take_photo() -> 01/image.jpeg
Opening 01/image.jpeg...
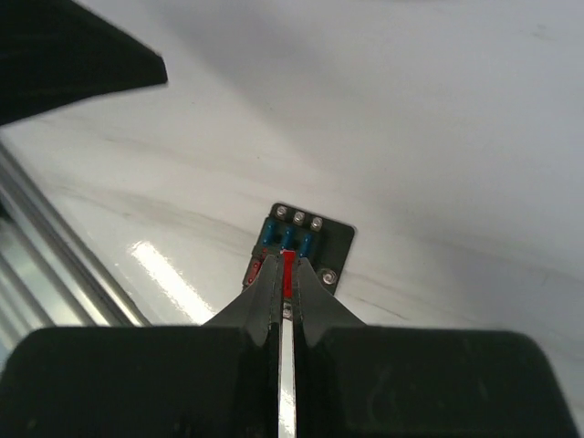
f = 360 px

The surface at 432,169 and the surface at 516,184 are 62 millimetres apart.
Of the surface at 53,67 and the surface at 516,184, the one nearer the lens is the surface at 53,67.
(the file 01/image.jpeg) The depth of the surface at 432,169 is 282 millimetres.
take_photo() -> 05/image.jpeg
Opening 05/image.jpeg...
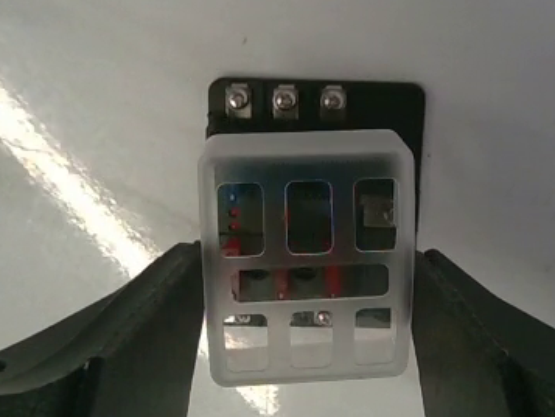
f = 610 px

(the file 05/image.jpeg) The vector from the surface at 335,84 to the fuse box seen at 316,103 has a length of 9 millimetres.
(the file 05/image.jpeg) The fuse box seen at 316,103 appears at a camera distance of 197 millimetres.
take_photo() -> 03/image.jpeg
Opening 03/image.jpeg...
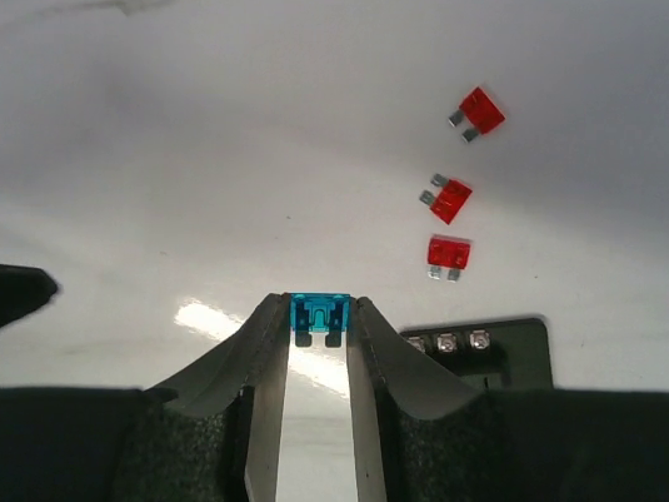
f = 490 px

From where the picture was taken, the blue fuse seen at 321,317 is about 142 millimetres away.
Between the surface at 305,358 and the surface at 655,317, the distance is 166 millimetres.
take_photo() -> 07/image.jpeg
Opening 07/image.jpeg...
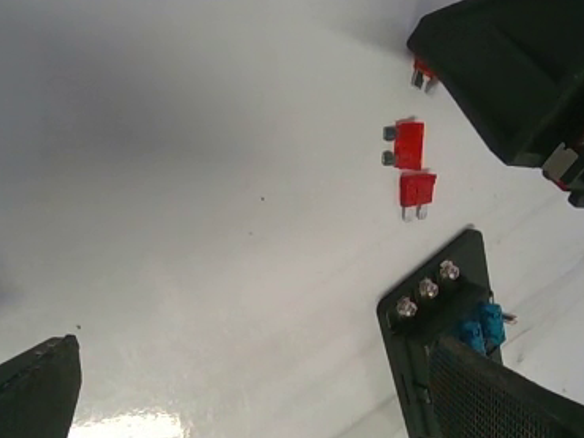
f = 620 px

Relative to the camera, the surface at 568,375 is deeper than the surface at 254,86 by 183 millimetres.
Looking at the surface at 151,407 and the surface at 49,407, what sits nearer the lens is the surface at 49,407.
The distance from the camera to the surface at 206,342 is 202 millimetres.
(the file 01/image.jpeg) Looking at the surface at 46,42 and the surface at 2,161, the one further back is the surface at 2,161.
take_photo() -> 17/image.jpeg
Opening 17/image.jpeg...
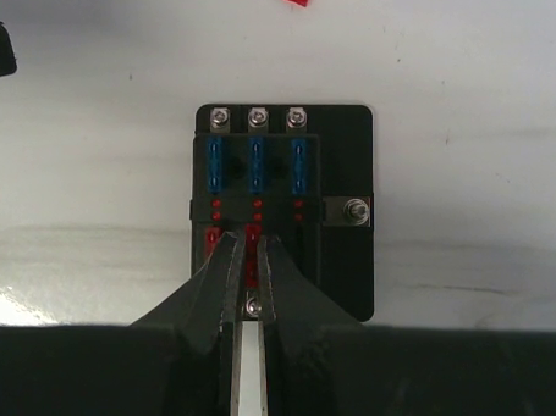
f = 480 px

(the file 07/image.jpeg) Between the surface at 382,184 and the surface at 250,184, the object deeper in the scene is the surface at 382,184.
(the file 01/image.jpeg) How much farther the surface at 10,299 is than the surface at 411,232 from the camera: 51 millimetres.
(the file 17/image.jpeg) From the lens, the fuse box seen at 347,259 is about 187 millimetres away.
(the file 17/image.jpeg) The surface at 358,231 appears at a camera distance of 188 millimetres.
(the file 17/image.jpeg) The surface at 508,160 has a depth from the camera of 195 millimetres.
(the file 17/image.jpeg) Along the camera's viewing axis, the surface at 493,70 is 196 millimetres out.
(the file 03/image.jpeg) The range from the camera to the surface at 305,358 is 259 millimetres.
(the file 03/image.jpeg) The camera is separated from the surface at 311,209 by 244 millimetres.
